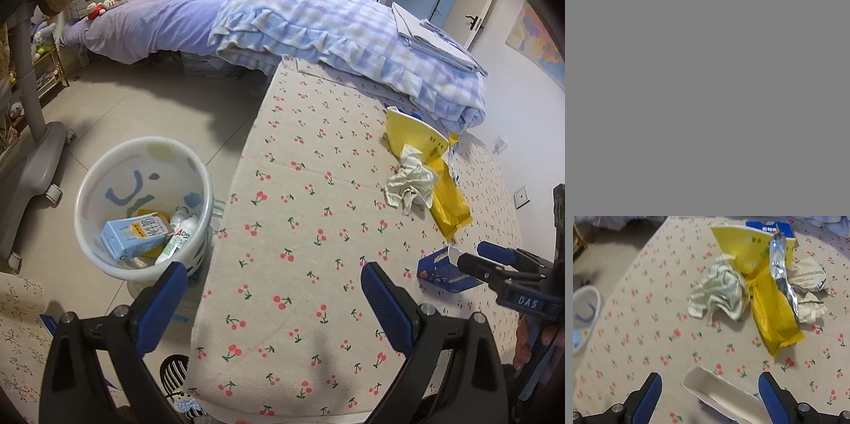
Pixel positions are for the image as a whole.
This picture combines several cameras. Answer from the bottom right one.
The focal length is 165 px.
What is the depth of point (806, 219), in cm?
24.8
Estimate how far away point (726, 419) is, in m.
0.17
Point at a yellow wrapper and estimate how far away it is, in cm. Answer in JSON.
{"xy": [773, 310], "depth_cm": 17.5}
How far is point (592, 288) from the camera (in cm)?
32.3
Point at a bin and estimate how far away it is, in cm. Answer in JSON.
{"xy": [575, 320], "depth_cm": 37.0}
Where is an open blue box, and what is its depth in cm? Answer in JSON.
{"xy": [785, 230], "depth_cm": 24.5}
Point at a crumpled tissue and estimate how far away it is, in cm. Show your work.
Location: (720, 291)
Edge pixels: (701, 280), (747, 304)
Size in the image = √((747 - 701)² + (304 - 280)²) = 52 px
Physical size ≈ 6.7 cm
Distance from the camera = focal length · physical size / size in the image = 165 · 6.7 / 52 = 21.3 cm
